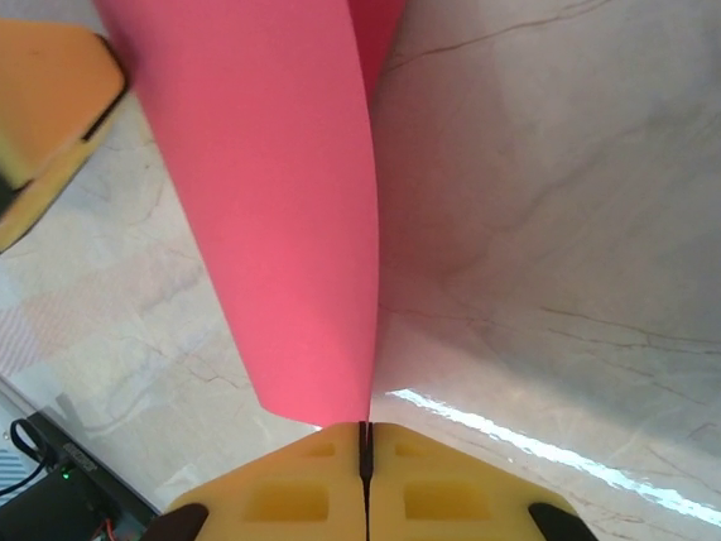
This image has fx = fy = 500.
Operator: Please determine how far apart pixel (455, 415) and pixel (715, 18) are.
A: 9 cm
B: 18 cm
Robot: A
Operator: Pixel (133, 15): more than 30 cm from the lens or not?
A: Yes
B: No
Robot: B
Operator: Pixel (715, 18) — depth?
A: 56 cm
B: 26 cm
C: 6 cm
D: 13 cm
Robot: C
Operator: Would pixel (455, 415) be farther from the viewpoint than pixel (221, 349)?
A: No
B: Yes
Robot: A
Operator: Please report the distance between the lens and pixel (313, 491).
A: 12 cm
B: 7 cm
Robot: B
